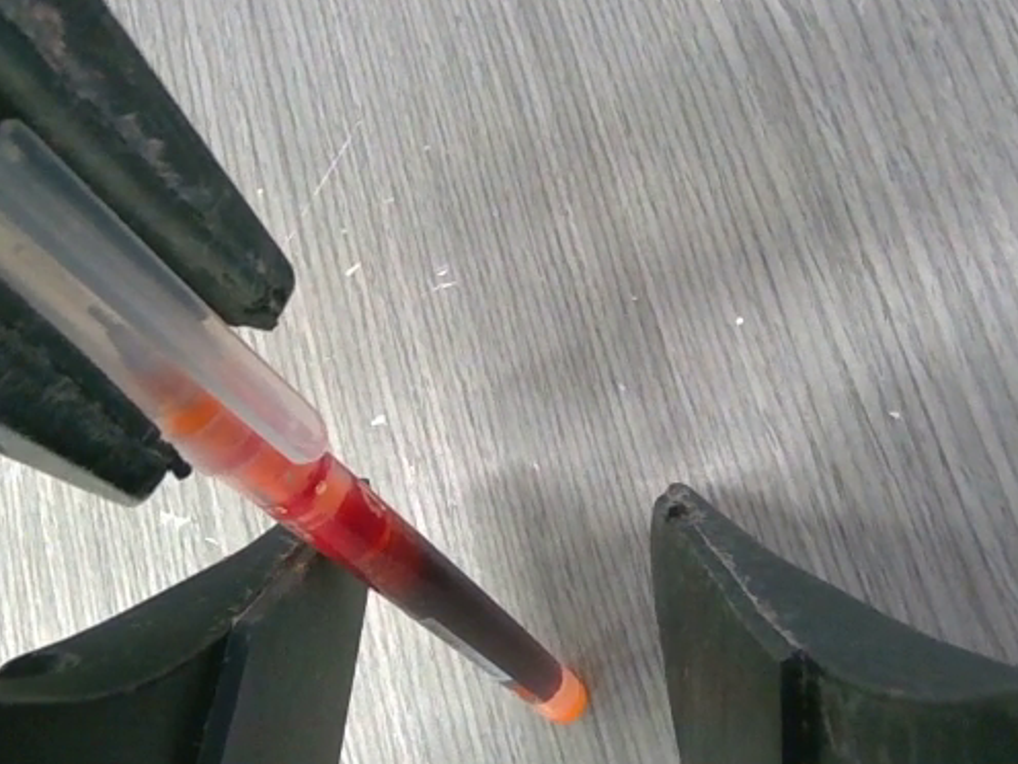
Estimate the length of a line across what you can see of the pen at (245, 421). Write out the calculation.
Real size ≈ 1.1 cm
Opposite edges: (201, 471), (282, 381)
Size in pixels = √((282 − 201)² + (471 − 381)²) = 121 px
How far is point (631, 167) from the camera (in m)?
0.180
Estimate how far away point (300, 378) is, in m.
0.200
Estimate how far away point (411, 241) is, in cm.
19.5
